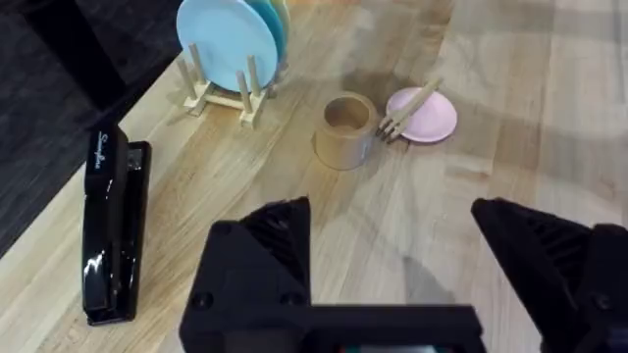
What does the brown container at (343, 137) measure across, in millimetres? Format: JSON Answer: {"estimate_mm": 55}
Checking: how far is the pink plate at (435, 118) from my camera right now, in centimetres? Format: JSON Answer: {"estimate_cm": 40.9}
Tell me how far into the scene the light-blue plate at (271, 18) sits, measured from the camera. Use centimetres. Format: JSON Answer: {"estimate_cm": 35.8}
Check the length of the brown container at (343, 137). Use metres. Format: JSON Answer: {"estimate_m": 0.079}
